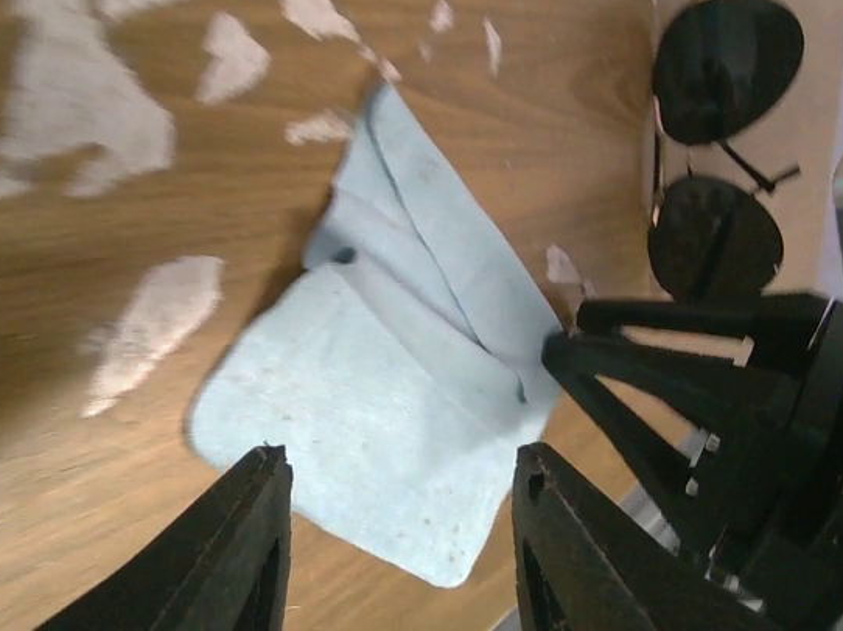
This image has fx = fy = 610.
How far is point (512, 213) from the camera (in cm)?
20.0
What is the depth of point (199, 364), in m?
0.126
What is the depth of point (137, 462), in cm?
11.9
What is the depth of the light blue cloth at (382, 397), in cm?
17.5
